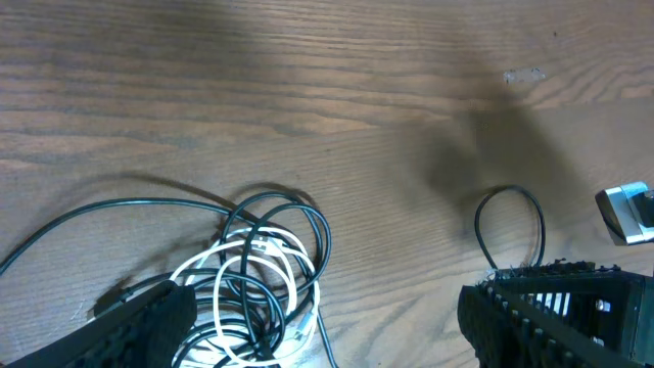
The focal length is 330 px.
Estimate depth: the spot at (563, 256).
44.9 centimeters
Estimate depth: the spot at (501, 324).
8.1 centimeters
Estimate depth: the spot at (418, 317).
34.4 centimeters
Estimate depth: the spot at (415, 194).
35.0 centimeters
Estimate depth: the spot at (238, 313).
27.0 centimeters
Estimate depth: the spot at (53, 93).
22.7 centimeters
